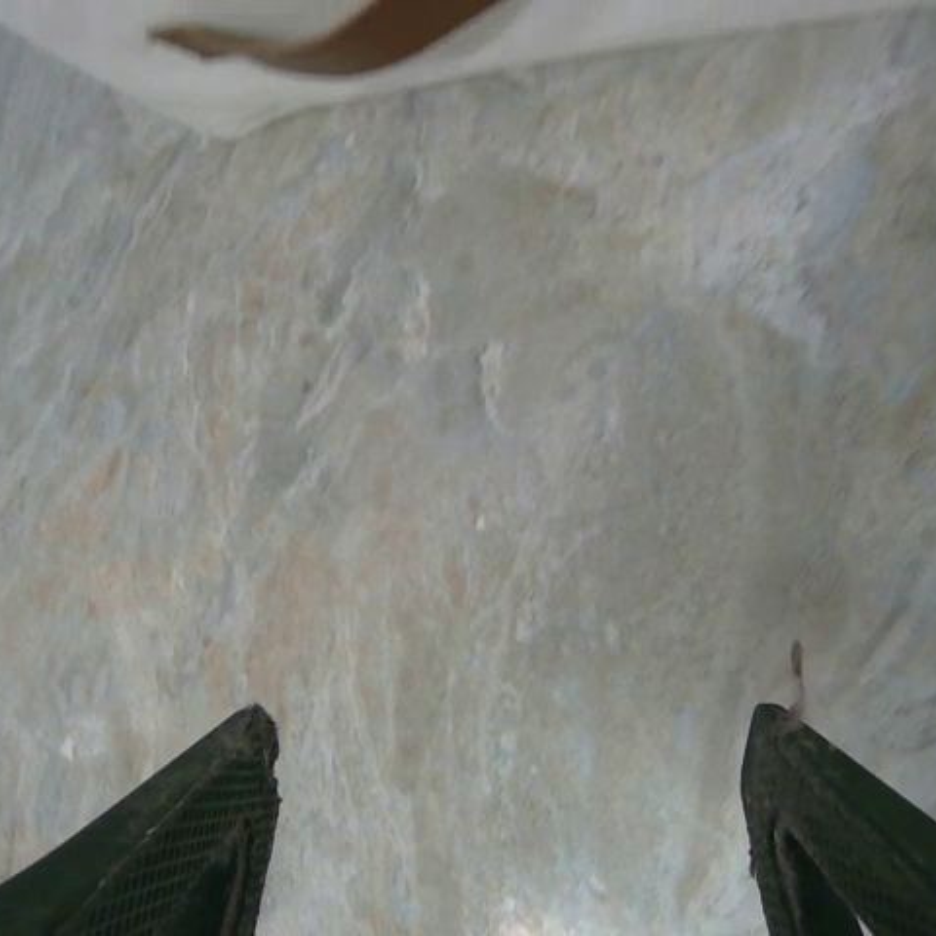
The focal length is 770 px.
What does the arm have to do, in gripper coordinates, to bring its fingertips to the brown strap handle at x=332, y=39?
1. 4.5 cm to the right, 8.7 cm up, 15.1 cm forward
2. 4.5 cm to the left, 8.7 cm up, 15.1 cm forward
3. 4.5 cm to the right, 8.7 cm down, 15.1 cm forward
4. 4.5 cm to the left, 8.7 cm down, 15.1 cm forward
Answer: 2. 4.5 cm to the left, 8.7 cm up, 15.1 cm forward
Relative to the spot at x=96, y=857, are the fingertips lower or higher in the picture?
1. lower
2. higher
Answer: 2. higher
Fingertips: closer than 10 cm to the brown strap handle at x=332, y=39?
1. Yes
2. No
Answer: 2. No
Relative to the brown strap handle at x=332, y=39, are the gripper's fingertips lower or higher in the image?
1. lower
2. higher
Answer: 1. lower
